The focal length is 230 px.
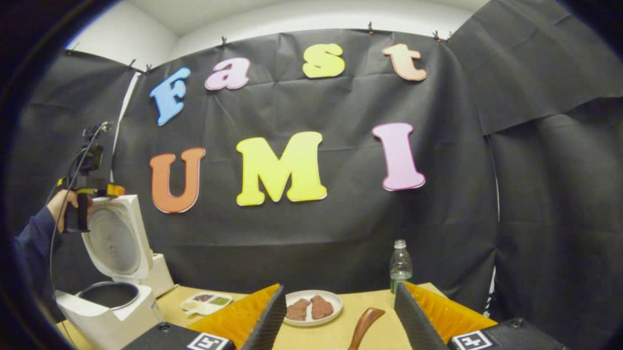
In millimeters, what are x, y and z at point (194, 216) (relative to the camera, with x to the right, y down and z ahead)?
(-519, 185, 864)

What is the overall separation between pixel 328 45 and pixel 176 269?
142.5 centimetres

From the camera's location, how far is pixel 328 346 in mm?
361

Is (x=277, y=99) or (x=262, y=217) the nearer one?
(x=262, y=217)

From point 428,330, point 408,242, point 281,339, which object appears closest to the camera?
point 428,330

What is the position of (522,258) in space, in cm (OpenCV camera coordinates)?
(83.1, 34.5, 51.6)

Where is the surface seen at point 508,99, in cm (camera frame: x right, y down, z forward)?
(76.9, -39.4, 58.1)

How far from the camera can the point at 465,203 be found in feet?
2.49

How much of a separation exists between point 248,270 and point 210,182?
445 mm

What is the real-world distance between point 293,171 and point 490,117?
0.90 metres

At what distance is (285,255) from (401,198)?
51.4cm

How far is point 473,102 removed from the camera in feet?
2.62

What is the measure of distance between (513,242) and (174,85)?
1.86 metres

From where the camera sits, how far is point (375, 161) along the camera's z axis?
0.85 m

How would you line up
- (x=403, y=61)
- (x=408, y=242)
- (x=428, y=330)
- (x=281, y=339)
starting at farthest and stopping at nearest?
(x=403, y=61)
(x=408, y=242)
(x=281, y=339)
(x=428, y=330)

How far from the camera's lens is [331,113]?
3.014 feet

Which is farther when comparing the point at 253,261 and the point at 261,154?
the point at 261,154

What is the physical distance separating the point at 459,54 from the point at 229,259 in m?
1.57

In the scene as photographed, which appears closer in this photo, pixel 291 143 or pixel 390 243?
pixel 390 243

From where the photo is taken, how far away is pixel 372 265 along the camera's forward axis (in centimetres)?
77.5

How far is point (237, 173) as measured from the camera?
91.1 centimetres

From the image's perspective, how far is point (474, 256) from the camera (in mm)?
714

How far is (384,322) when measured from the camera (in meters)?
0.43
